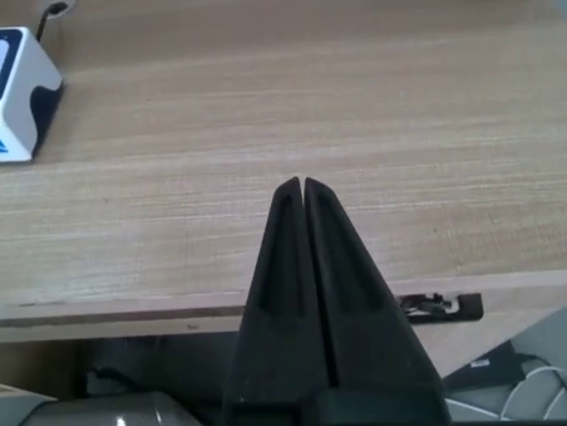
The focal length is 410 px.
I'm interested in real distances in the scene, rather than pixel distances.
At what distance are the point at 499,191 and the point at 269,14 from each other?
32.7 cm

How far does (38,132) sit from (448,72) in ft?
1.363

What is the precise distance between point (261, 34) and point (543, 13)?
329mm

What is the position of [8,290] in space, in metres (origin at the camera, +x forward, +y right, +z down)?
(0.307, -0.214, 0.061)

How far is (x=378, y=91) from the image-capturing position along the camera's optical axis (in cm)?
42.0

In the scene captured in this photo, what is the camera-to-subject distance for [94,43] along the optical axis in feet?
1.520

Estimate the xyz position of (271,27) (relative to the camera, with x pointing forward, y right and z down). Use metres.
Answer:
(0.477, -0.014, -0.217)

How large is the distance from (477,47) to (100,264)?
444 millimetres

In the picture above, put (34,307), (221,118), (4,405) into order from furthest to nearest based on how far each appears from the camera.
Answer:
(4,405)
(221,118)
(34,307)

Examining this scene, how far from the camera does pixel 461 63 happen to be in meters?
0.444

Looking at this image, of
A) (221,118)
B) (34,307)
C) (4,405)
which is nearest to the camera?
(34,307)

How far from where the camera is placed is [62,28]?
480 millimetres

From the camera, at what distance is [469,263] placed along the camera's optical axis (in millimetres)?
329

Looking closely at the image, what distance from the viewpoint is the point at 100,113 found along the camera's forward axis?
403 mm

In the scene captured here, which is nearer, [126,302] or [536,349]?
[126,302]

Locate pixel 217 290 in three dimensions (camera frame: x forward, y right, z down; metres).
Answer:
(0.311, -0.050, 0.059)

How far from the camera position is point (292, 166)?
1.215 ft

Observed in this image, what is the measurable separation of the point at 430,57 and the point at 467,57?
0.128ft

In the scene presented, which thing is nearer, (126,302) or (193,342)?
(126,302)

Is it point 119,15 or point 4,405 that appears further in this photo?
point 4,405

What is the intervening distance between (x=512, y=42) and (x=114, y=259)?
1.543 ft

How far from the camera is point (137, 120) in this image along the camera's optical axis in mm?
398

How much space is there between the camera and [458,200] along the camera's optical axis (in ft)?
1.173
